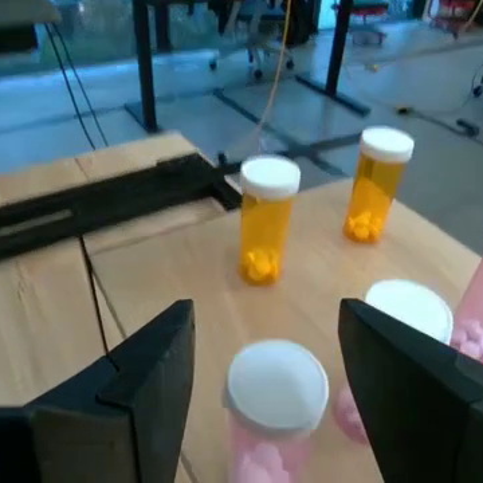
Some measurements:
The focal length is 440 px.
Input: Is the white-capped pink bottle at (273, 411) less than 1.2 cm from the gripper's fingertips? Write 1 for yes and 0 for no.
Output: 0
